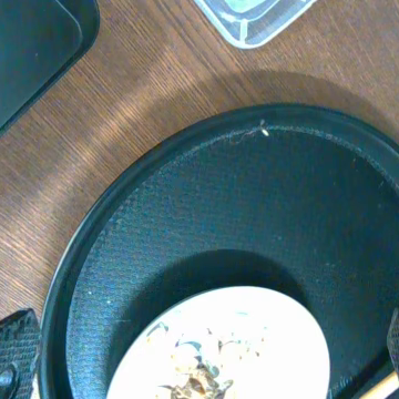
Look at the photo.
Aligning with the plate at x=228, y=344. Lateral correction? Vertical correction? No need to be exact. right: 1 cm, down: 16 cm
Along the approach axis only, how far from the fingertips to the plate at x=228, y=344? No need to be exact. 14 cm
